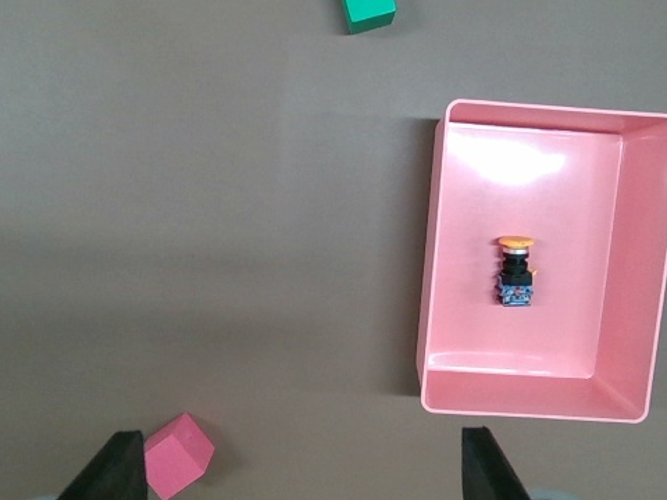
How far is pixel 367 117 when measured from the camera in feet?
2.045

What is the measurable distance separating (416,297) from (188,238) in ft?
0.927

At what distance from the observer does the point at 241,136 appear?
2.057 ft

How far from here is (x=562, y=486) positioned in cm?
68.1

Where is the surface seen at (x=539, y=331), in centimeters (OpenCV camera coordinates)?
(25.2, 9.9, 65.4)

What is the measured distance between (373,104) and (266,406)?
38.8 centimetres

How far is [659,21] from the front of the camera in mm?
605

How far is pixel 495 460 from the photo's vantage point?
127 millimetres

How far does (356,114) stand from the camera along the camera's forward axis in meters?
0.623

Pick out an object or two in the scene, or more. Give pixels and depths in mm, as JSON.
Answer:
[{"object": "button", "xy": [516, 271], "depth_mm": 617}, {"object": "bin", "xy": [559, 399], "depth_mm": 604}]

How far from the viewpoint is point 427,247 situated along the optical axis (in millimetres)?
625

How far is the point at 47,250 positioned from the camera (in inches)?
25.41

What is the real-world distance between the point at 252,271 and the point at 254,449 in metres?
0.226

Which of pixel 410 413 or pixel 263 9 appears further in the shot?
pixel 410 413

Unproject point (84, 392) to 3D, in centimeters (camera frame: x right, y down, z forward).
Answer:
(-30.9, 17.6, 66.8)

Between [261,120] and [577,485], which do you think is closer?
[261,120]

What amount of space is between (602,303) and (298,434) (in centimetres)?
40.7
